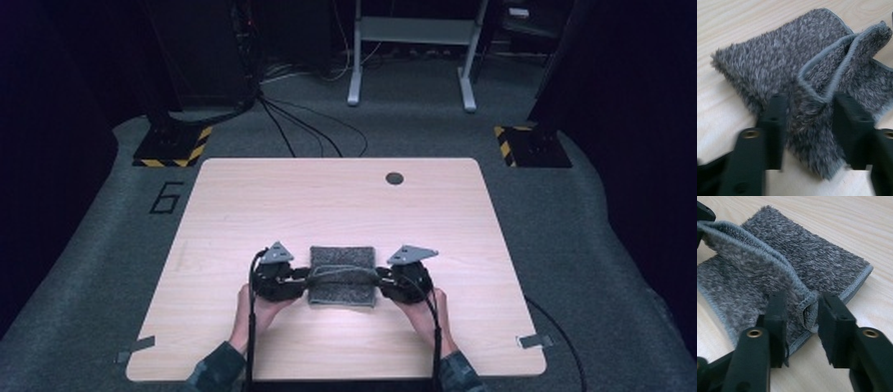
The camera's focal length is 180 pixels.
When the towel at (810, 248) and the point at (819, 346) are compared by distance to the camera, the closer is the point at (819, 346).
The vector from the towel at (810, 248) to the point at (851, 321) has a length of 11.7 cm.
Of the two, the point at (851, 321) and the point at (717, 239), the one nearest the camera is the point at (851, 321).
Taking depth into account, the point at (844, 251) and the point at (718, 313) are 13.1 cm apart.
Of the point at (844, 251) and the point at (851, 350), the one sitting further away is the point at (844, 251).
The 3D distance between the point at (819, 346) and the point at (752, 239) comes to 11.3 cm.
The actual distance between the point at (851, 350) and the point at (717, 239) is close to 15.0 cm.
As far as I can tell, the point at (752, 239) is 16.3 cm from the camera.
